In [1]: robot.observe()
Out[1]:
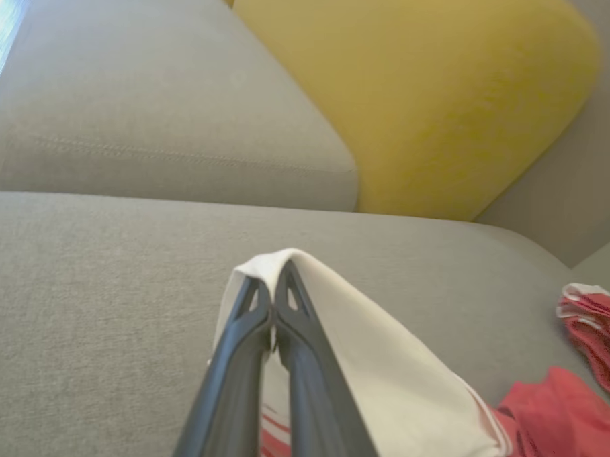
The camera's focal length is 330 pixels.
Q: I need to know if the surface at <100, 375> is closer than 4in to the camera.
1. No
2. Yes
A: 1
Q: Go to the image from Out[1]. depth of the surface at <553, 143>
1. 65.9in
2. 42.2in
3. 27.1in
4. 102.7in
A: 3
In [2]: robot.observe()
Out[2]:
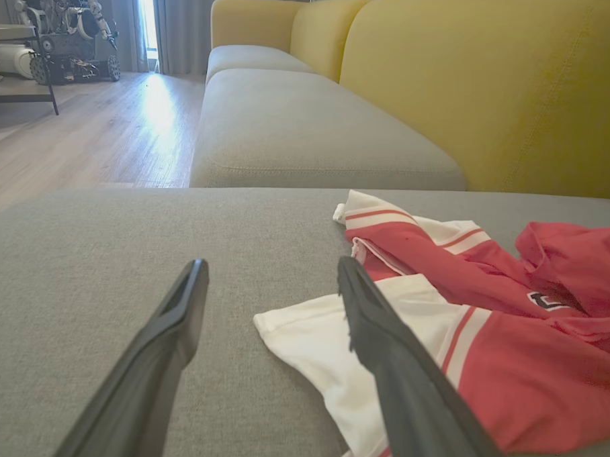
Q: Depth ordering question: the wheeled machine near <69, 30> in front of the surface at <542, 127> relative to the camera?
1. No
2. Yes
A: 1
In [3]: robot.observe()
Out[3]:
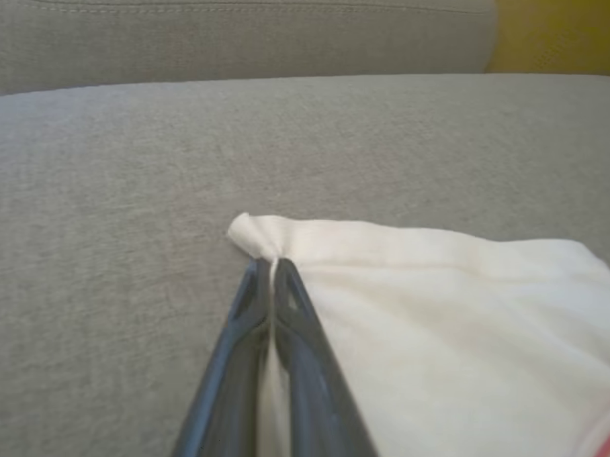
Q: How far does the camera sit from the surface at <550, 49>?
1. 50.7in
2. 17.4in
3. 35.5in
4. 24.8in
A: 2
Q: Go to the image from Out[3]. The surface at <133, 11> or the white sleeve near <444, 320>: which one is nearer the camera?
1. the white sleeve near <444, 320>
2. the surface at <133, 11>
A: 1
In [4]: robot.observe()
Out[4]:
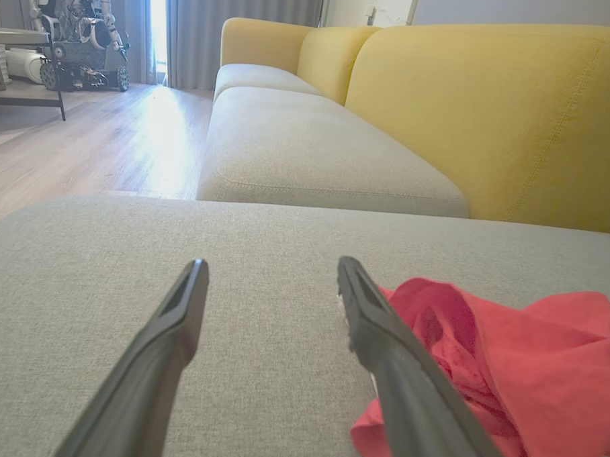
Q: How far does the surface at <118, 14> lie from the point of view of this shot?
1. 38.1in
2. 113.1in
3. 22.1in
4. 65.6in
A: 2
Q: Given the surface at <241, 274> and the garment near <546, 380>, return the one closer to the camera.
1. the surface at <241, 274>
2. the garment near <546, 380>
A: 2
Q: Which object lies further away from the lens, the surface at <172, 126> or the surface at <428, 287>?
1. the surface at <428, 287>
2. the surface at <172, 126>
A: 2
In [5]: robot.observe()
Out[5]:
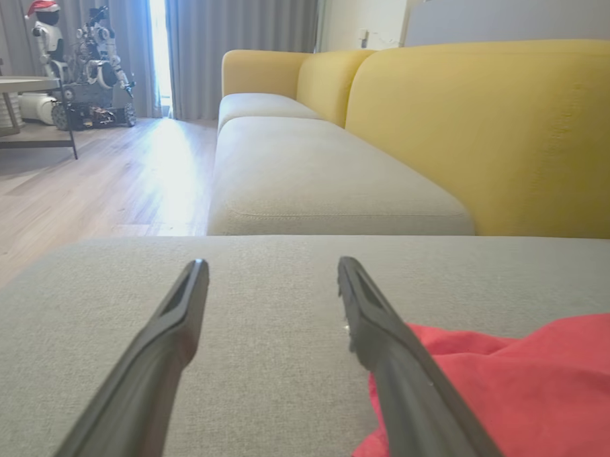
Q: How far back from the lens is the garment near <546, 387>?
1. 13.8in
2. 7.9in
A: 2
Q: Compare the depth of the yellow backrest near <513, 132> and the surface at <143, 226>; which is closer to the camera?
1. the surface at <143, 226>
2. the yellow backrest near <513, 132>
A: 2
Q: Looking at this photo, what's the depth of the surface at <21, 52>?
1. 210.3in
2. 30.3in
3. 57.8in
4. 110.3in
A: 4
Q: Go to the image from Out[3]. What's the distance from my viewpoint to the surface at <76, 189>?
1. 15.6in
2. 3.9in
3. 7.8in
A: 2
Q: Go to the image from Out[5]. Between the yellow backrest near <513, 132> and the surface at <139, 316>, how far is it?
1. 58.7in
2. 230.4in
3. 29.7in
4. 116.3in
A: 3
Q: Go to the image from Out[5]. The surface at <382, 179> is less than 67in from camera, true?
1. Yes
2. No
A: 1
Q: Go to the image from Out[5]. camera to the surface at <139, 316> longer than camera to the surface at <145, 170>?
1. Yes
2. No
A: 2
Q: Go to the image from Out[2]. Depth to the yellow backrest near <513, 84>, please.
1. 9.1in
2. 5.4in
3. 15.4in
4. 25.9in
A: 4
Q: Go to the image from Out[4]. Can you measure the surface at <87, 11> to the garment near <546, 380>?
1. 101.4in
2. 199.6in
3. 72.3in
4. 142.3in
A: 4
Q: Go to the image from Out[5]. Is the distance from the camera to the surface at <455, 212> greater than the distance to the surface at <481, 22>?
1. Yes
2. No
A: 2
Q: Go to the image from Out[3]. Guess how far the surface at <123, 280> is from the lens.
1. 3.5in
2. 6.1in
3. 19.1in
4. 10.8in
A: 1
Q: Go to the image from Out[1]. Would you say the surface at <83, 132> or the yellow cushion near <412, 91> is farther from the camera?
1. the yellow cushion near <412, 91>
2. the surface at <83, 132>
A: 1
